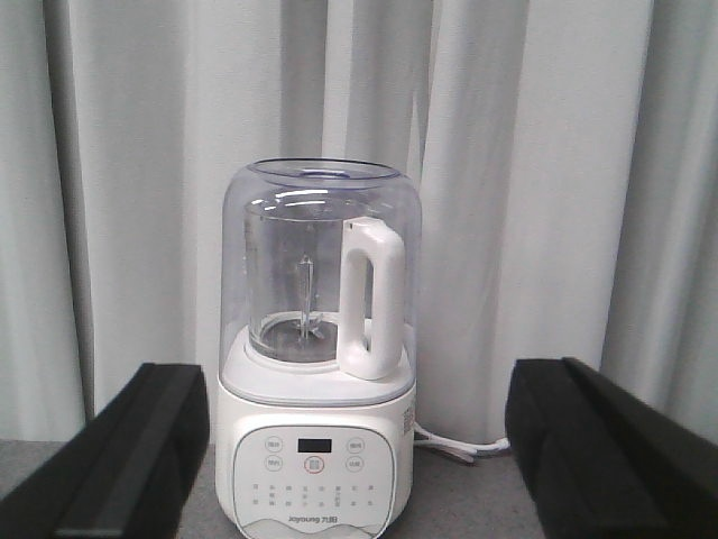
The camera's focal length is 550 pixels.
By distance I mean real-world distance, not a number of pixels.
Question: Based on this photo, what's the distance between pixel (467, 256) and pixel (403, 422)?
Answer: 0.234 m

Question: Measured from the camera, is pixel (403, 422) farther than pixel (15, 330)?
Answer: no

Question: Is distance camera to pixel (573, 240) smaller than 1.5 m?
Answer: yes

